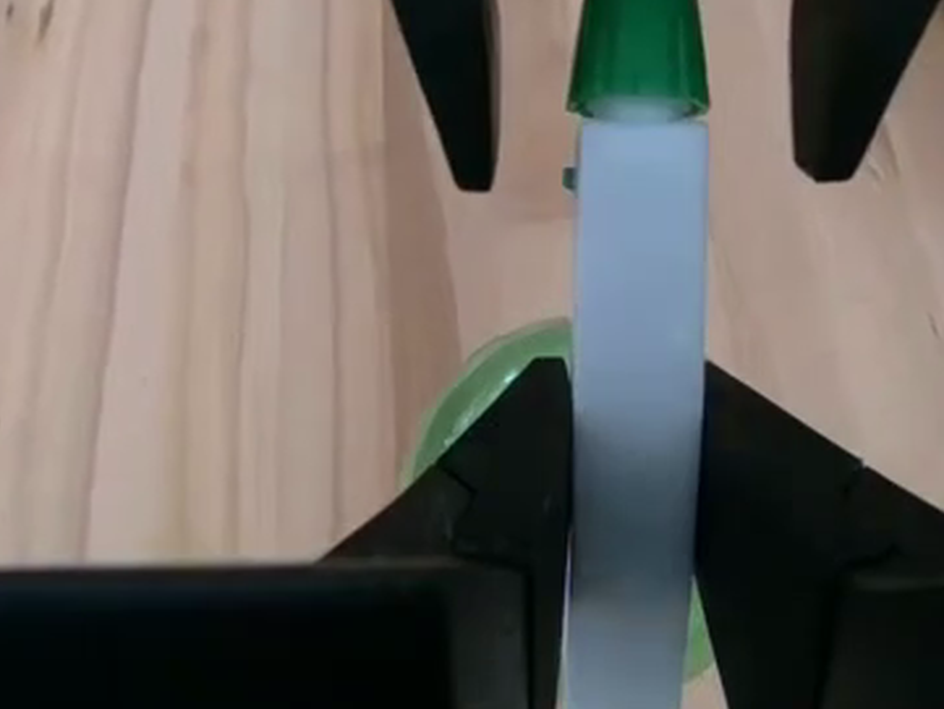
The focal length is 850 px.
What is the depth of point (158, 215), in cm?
37.1
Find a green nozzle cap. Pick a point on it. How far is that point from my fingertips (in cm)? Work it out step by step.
Where the fingertips would meet: pixel (627, 407), depth ≈ 11.0 cm
Green nozzle cap: pixel (636, 43), depth ≈ 8.8 cm
Ahead = object depth - fingertip depth = 8.8 - 11.0 = -2.2 cm
Right of the fingertips ≈ -0.1 cm
Down from the fingertips ≈ -4.1 cm
Distance = √(ahead² + right² + down²) = √((-2.2)² + (-0.1)² + (-4.1)²) = 4.7 cm
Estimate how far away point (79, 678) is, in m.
0.036
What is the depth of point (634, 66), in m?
0.088
